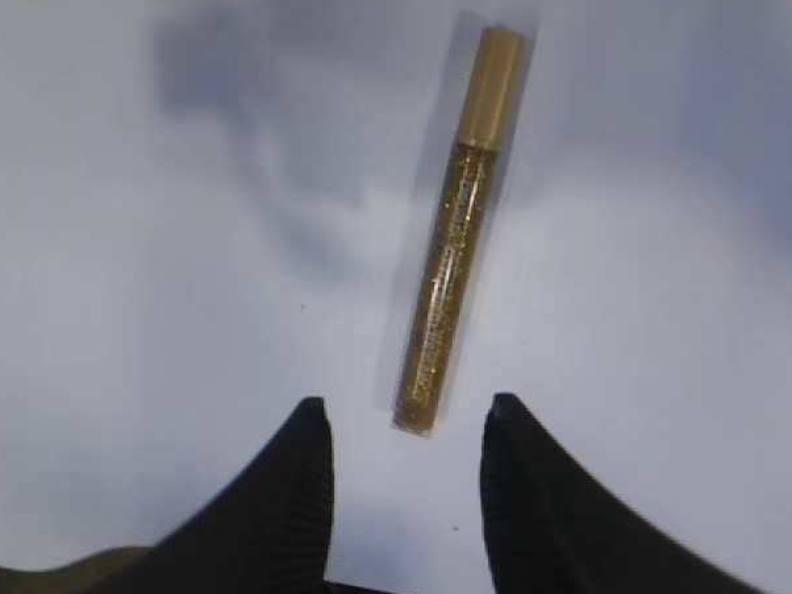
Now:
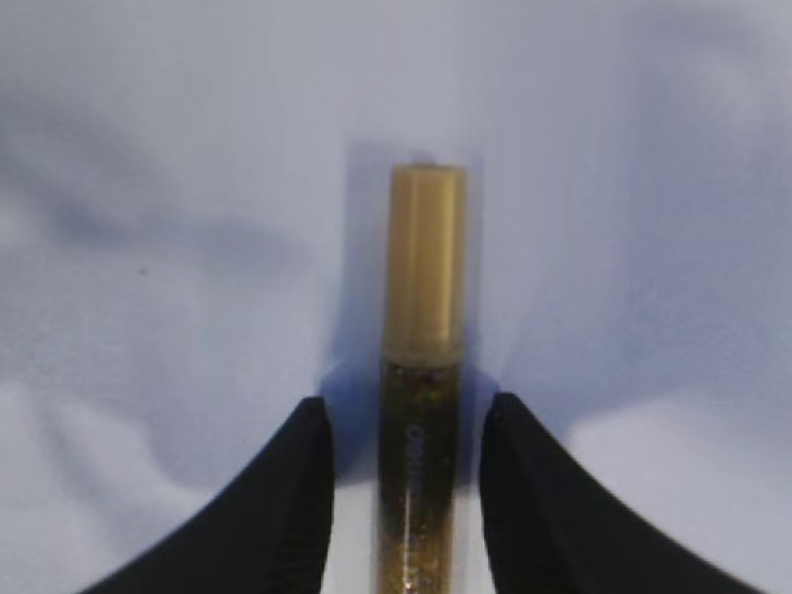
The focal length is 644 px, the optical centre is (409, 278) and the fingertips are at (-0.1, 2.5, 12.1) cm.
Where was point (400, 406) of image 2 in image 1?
[460, 168]
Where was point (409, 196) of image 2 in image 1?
[489, 49]
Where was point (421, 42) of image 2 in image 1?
out of view
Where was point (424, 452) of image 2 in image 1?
[468, 198]
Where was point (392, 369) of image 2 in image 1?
[460, 146]
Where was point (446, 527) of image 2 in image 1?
[472, 249]
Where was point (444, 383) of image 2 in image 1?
[486, 161]
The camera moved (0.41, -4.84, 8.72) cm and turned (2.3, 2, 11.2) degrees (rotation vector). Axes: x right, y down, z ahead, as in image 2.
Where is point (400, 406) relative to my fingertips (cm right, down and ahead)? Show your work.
Same point in image 1: (460, 168)
Lens distortion: small
With the camera's turn undone = (460, 168) rotated by (-2.3, -2, -11.2) degrees = (418, 189)
Parallax in y = 189 − 406 = -217 px
Pixels from centre = 189 − 278 = -89 px
Depth = (focal length × move down − pixels from centre × move ahead) ÷ parallax = (644 × (-4.84) − (-89) × 8.72) ÷ (-217) = (-3116.96 − (-776.08)) ÷ (-217) = -2340.88 ÷ (-217) = 10.8 cm
Right of the camera = (x − centre x) × depth ÷ focal length = (400 − 409) × 10.8 ÷ 644 = -0.2 cm
Down from the camera = (y − centre y) × depth ÷ focal length = (406 − 278) × 10.8 ÷ 644 = 2.1 cm
From the fingertips = (right, down, depth) − fingertips = (-0.2, 2.1, 10.8) − (-0.1, 2.5, 12.1) = (-0.1, -0.4, -1.3) cm
Would closing now pinch that exact spot? yes
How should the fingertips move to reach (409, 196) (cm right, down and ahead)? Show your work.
Same point in image 1: (489, 49)
Lens distortion: small
With the camera's turn undone = (489, 49) rotated by (-2.3, -2, -11.2) degrees = (423, 69)
Parallax in y = 69 − 196 = -127 px
Pixels from centre = 69 − 278 = -209 px
Depth = (focal length × move down − pixels from centre × move ahead) ÷ parallax = (644 × (-4.84) − (-209) × 8.72) ÷ (-127) = (-3116.96 − (-1822.48)) ÷ (-127) = -1294.48 ÷ (-127) = 10.2 cm
Right of the camera = (x − centre x) × depth ÷ focal length = (409 − 409) × 10.2 ÷ 644 = 0.0 cm
Down from the camera = (y − centre y) × depth ÷ focal length = (196 − 278) × 10.2 ÷ 644 = -1.3 cm
From the fingertips = (right, down, depth) − fingertips = (0.0, -1.3, 10.2) − (-0.1, 2.5, 12.1) = (0.1, -3.8, -1.9) cm
Would closing now pinch that exact spot? no
